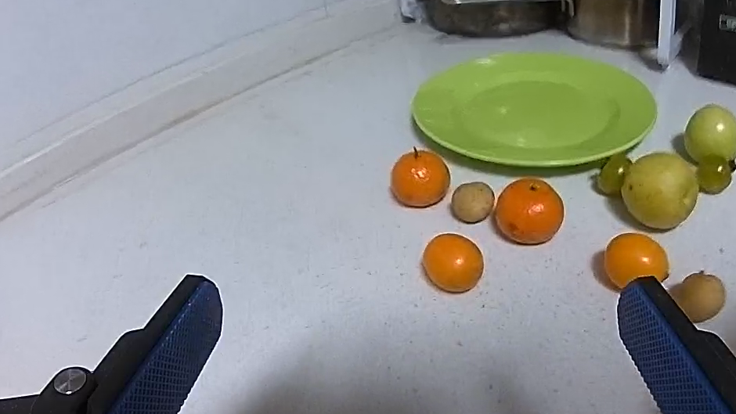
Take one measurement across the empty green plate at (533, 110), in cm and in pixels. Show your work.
Physical span ≈ 21.8 cm
Opposite edges: (410, 111), (657, 111)
Span in the image = 657 − 410 = 247 px
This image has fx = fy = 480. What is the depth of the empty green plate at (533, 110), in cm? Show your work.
Depth = focal length × physical span / span in the image = 480 × 21.8 / 247 = 42.4 cm
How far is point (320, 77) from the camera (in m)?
0.575
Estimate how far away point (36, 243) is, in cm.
33.2
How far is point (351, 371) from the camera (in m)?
0.225
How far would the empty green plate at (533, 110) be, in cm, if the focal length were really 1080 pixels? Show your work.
Depth = focal length × physical span / span in the image = 1080 × 21.8 / 247 = 95.3 cm
